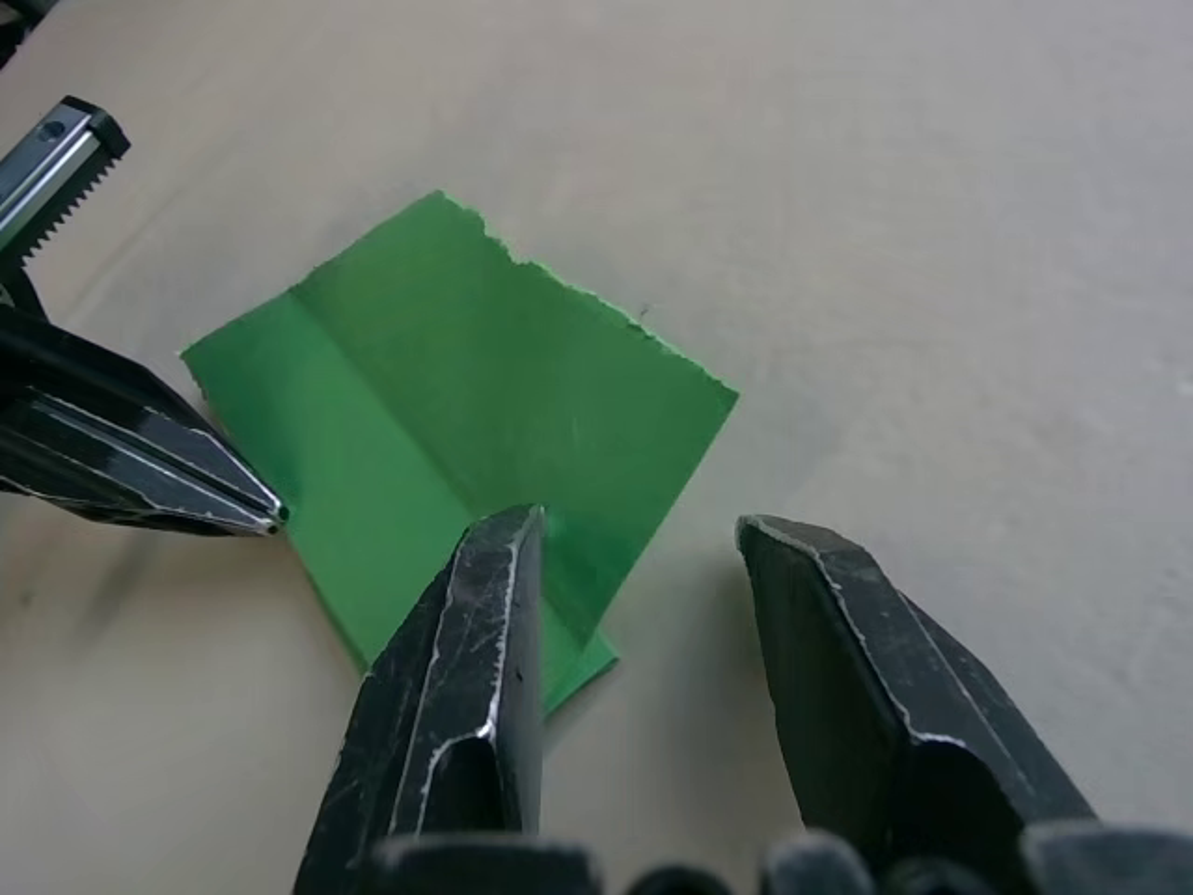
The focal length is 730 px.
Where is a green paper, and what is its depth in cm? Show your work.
Pixel: (485, 411)
Edges: (328, 610), (553, 276)
Span in the image = √((553 − 328)² + (610 − 276)²) = 403 px
Actual span ≈ 7.5 cm
Depth = focal length × actual span ÷ span in the image = 730 × 7.5 ÷ 403 = 13.6 cm
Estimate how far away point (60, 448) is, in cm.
14.3
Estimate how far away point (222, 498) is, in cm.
14.3
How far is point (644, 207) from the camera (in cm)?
14.4
